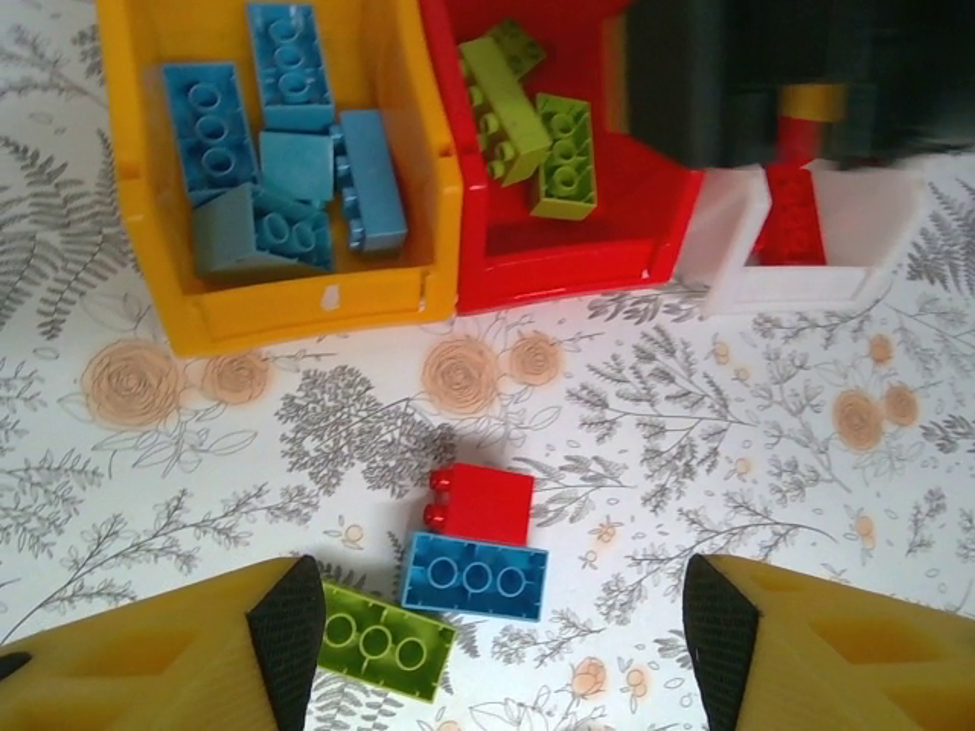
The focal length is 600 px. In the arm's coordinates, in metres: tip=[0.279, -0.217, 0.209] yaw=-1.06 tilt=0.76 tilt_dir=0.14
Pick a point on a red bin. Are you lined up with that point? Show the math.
Red bin: at (564, 267)
Going straight down, the gripper lands at: (364, 537)
Offset right in the picture ≈ 0.085 m
Offset up in the picture ≈ 0.124 m
Picture right, in the arm's axes = (cos(yaw), sin(yaw)) = (cos(-1.06), sin(-1.06)) = (0.489, -0.872)
Picture up, in the arm's axes = (-sin(yaw), cos(yaw)) = (0.872, 0.489)
Move = offset right · picture right + offset up · picture up = 0.085 · (0.489, -0.872) + 0.124 · (0.872, 0.489) = (0.150, -0.013) m
Goal = tip + move = (0.279, -0.217) + (0.150, -0.013) = (0.429, -0.230) m
Distance to move = √(0.150² + (-0.013)²) = 0.151 m
Lined up (within 0.02 m)? 0.151 ≥ 0.02, so no
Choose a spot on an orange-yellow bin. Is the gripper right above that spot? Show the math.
Orange-yellow bin: at (291, 312)
Going straight down, the gripper lands at: (364, 537)
Offset right in the picture ≈ -0.038 m
Offset up in the picture ≈ 0.092 m
Picture right, in the arm's axes = (cos(yaw), sin(yaw)) = (cos(-1.06), sin(-1.06)) = (0.489, -0.872)
Picture up, in the arm's axes = (-sin(yaw), cos(yaw)) = (0.872, 0.489)
Move = offset right · picture right + offset up · picture up = -0.038 · (0.489, -0.872) + 0.092 · (0.872, 0.489) = (0.062, 0.078) m
Goal = tip + move = (0.279, -0.217) + (0.062, 0.078) = (0.341, -0.139) m
Distance to move = √(0.062² + 0.078²) = 0.100 m
Lined up (within 0.02 m)? 0.100 ≥ 0.02, so no
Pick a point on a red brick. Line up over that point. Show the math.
Red brick: at (792, 221)
Going straight down, the gripper lands at: (364, 537)
Offset right in the picture ≈ 0.245 m
Offset up in the picture ≈ 0.180 m
Picture right, in the arm's axes = (cos(yaw), sin(yaw)) = (cos(-1.06), sin(-1.06)) = (0.489, -0.872)
Picture up, in the arm's axes = (-sin(yaw), cos(yaw)) = (0.872, 0.489)
Move = offset right · picture right + offset up · picture up = 0.245 · (0.489, -0.872) + 0.180 · (0.872, 0.489) = (0.277, -0.126) m
Goal = tip + move = (0.279, -0.217) + (0.277, -0.126) = (0.556, -0.343) m
Distance to move = √(0.277² + (-0.126)²) = 0.304 m
Lined up to begin with (within 0.02 m)? 0.304 ≥ 0.02, so no
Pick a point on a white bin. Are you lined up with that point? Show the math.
White bin: at (792, 280)
Going straight down, the gripper lands at: (364, 537)
Offset right in the picture ≈ 0.222 m
Offset up in the picture ≈ 0.132 m
Picture right, in the arm's axes = (cos(yaw), sin(yaw)) = (cos(-1.06), sin(-1.06)) = (0.489, -0.872)
Picture up, in the arm's axes = (-sin(yaw), cos(yaw)) = (0.872, 0.489)
Move = offset right · picture right + offset up · picture up = 0.222 · (0.489, -0.872) + 0.132 · (0.872, 0.489) = (0.224, -0.129) m
Goal = tip + move = (0.279, -0.217) + (0.224, -0.129) = (0.503, -0.346) m
Distance to move = √(0.224² + (-0.129)²) = 0.258 m
Lined up (within 0.02 m)? 0.258 ≥ 0.02, so no
